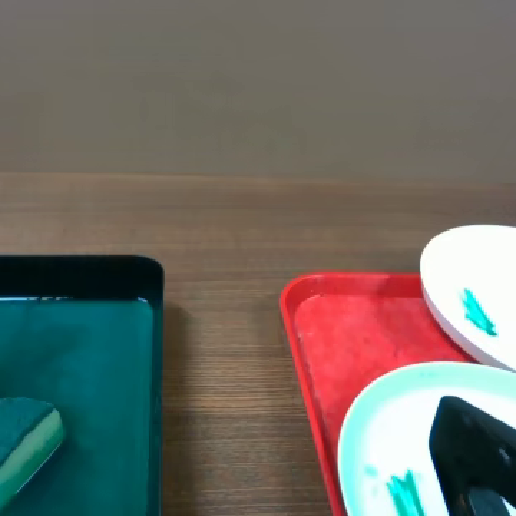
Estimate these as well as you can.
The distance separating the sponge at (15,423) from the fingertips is eighteen centimetres.
